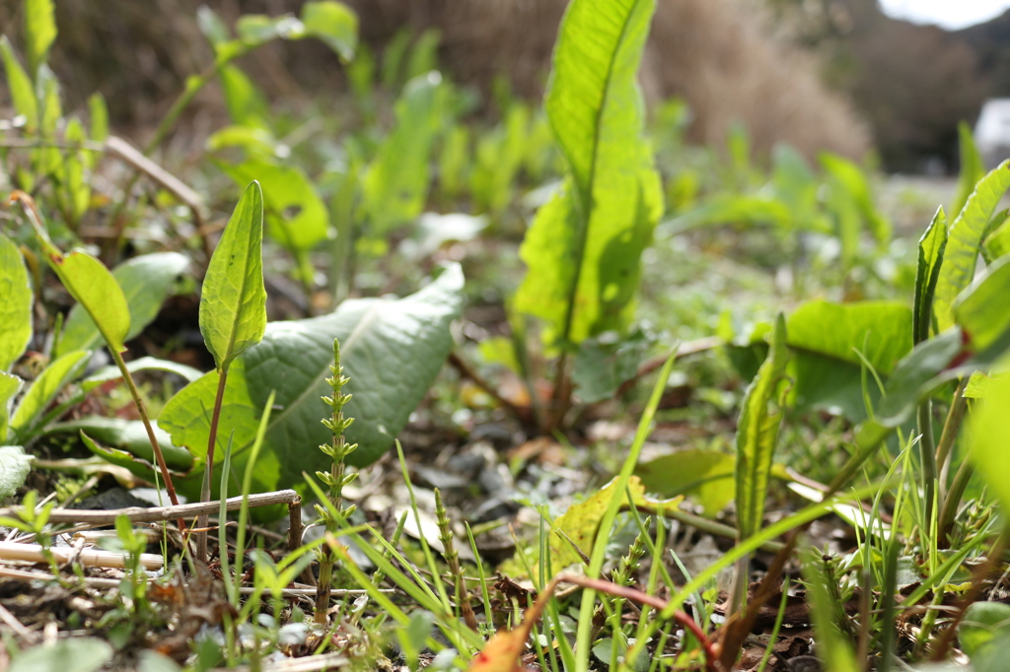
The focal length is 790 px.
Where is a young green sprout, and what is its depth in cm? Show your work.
Position in the image: (333, 478)
Endpoints: (324, 624), (339, 343)
Apparent size = √((339 - 324)² + (624 - 343)²) = 281 px
Real size ≈ 7.4 cm
Distance from the camera = focal length × real size / apparent size = 790 × 7.4 / 281 = 20.8 cm
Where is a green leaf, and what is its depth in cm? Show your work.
Position in the image: (301, 374)
Endpoints: (177, 484), (459, 310)
Apparent size = √((459 - 177)² + (484 - 310)²) = 331 px
Real size ≈ 11.1 cm
Distance from the camera = focal length × real size / apparent size = 790 × 11.1 / 331 = 26.5 cm
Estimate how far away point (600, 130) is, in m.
0.343
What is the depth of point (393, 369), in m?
0.281
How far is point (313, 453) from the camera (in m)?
0.253
